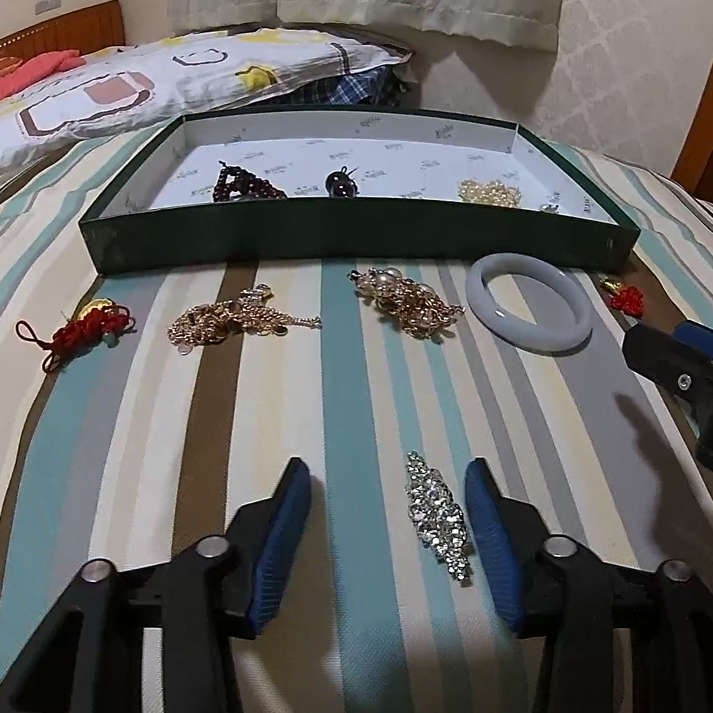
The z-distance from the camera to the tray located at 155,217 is 16.6 cm.
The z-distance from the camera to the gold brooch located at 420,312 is 17.9 cm.
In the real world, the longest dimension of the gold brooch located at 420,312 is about 5.3 cm.
